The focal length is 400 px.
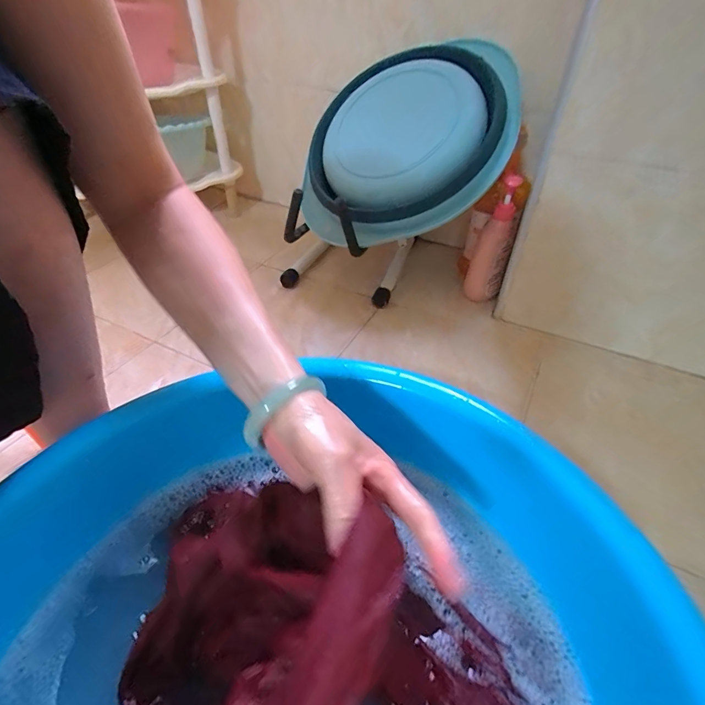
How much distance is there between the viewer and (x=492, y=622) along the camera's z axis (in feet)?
1.043

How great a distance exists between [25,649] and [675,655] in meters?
0.452

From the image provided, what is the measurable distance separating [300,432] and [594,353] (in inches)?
24.90

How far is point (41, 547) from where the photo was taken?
32.2 centimetres

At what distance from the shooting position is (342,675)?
0.184 m

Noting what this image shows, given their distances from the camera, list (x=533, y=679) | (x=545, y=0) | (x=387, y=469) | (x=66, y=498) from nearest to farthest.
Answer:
1. (x=387, y=469)
2. (x=533, y=679)
3. (x=66, y=498)
4. (x=545, y=0)

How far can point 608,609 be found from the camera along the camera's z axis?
11.31 inches

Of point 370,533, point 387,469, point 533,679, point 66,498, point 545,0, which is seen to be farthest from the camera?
point 545,0

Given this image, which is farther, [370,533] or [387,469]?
[387,469]

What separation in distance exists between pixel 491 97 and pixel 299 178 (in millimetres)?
547

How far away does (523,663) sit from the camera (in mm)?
297

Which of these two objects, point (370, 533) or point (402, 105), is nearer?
point (370, 533)

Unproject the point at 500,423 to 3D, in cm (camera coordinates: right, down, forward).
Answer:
(13.0, 6.2, 34.9)

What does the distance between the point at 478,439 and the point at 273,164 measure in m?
0.940

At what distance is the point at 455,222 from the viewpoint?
0.890 m

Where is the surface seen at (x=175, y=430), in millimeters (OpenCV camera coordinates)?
(-166, 73, 373)

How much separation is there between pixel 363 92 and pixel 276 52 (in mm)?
306

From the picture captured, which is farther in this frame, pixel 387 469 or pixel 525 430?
pixel 525 430

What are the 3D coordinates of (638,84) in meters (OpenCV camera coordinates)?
(0.338, -0.316, 0.470)

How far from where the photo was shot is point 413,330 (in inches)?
28.40

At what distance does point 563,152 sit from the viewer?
56.7cm

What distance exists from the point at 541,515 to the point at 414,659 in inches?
5.84

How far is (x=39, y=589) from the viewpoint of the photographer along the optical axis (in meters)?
0.320
